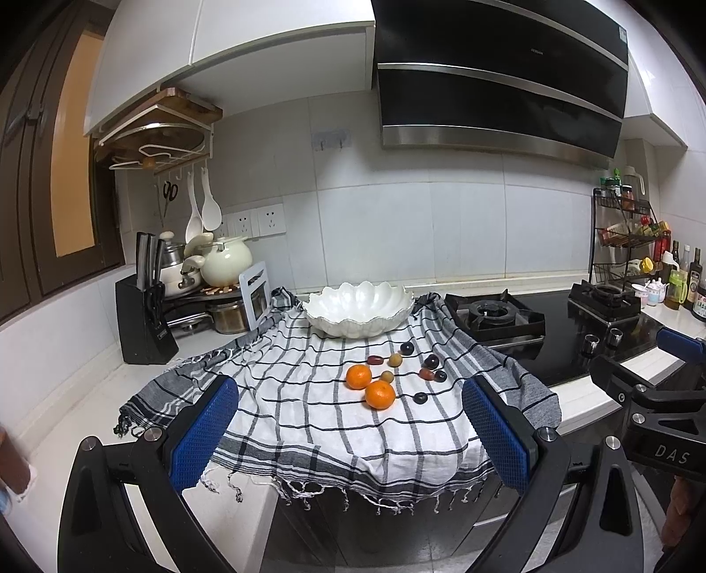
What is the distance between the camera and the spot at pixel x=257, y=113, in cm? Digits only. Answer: 65.4
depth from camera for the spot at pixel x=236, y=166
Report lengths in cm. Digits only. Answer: 71.6
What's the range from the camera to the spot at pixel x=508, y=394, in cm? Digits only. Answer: 35.6
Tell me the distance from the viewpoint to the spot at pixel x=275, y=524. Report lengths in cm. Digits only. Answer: 25.0
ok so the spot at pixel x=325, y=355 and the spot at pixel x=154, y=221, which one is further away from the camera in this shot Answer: spot at pixel x=154, y=221
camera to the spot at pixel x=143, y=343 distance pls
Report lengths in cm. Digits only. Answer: 53.1
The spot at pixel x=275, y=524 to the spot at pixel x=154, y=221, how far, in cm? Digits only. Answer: 88.3
